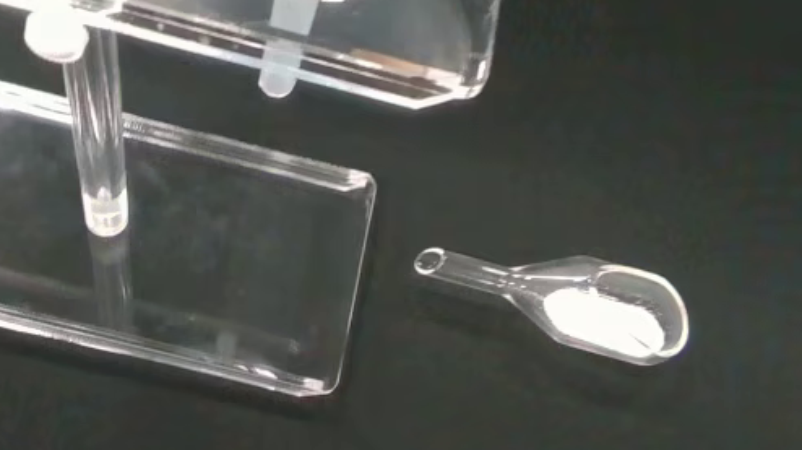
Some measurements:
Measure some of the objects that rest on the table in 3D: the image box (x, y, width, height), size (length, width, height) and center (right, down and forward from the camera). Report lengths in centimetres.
1. glass scoop: [414, 249, 274, 117]; [10.4, 3.1, 1.6]; [5.8, 2.7, 39.2] cm

